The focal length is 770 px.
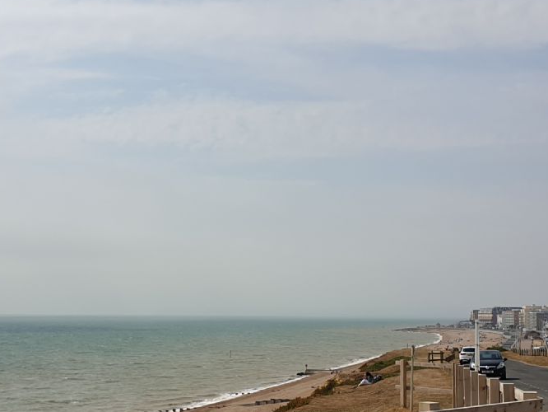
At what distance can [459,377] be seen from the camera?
16157 millimetres

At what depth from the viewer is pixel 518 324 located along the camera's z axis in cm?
6439

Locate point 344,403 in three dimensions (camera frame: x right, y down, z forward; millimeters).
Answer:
(2091, 5917, 22388)

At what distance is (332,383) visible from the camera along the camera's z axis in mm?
31942

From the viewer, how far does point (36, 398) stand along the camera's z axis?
66549 mm

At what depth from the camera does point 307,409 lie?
21.4m

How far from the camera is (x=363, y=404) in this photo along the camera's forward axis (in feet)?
71.3

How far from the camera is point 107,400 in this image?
65.5 meters

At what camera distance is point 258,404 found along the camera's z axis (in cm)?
5985

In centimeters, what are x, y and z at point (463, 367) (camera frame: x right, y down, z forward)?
(397, 343, 1590)

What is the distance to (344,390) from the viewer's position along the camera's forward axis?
28.7m

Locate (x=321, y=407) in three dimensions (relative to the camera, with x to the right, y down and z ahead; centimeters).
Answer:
(138, 593, 2196)
